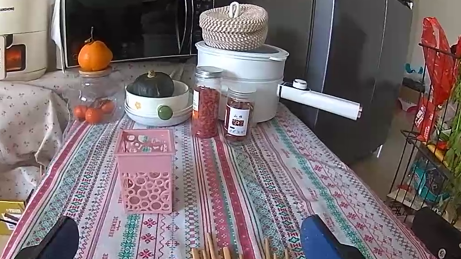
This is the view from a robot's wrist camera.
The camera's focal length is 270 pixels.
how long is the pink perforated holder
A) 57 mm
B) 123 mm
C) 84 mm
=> B
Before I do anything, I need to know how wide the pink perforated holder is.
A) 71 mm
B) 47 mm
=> A
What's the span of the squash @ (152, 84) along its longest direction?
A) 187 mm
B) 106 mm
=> B
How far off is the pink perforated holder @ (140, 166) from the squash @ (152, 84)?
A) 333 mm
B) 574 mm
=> A
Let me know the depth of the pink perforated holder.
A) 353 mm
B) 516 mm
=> A
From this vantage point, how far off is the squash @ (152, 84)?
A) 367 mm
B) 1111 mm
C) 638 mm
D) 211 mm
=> C
